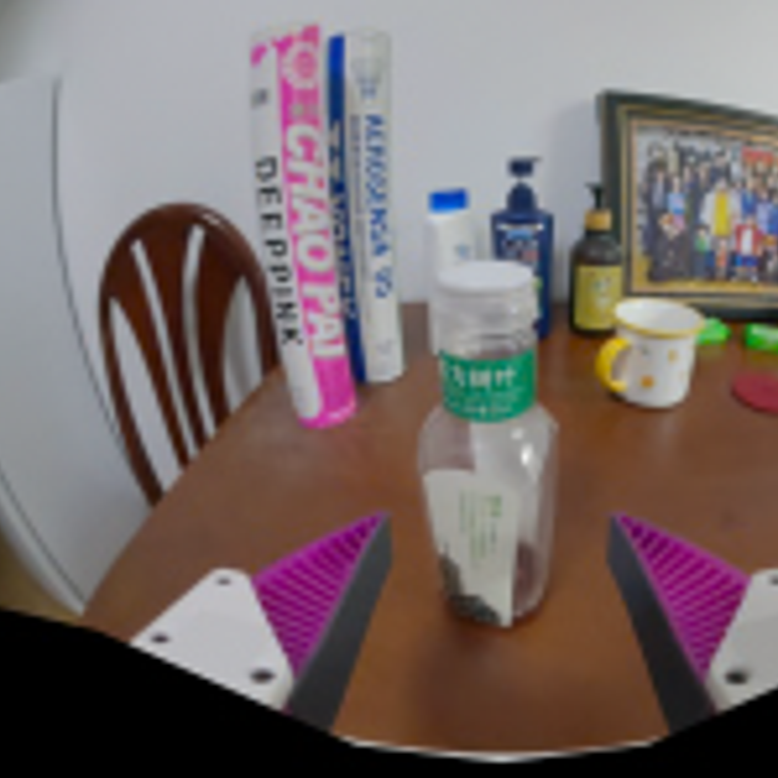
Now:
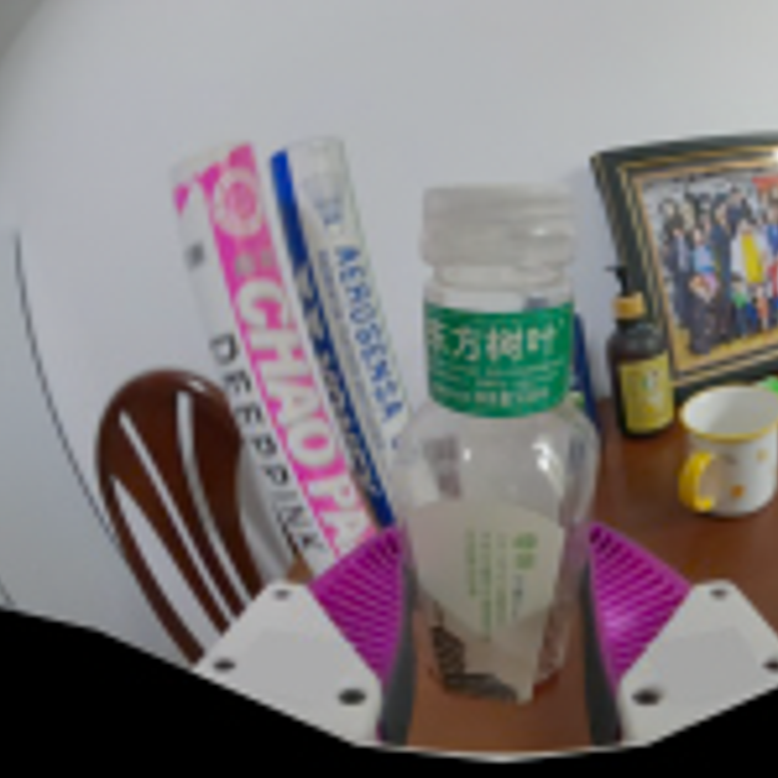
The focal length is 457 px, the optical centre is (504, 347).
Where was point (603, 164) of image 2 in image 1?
[605, 101]
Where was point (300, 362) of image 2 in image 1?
[320, 191]
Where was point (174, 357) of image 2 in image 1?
[195, 192]
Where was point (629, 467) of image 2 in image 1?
[570, 354]
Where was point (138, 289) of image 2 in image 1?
[173, 134]
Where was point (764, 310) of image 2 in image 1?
[723, 261]
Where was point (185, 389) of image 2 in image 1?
[200, 221]
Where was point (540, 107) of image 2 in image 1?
[566, 42]
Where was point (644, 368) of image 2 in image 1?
[599, 272]
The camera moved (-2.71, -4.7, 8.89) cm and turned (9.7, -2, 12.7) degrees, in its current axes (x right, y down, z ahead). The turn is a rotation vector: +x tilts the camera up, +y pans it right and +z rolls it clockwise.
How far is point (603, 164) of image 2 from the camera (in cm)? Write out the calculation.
Same point in image 1: (605, 101)
Lens distortion: too large to triangulate
Estimated depth ≈ 53.7 cm
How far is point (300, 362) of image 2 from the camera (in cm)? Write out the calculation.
Same point in image 1: (320, 191)
Lens distortion: too large to triangulate
Estimated depth ≈ 28.5 cm
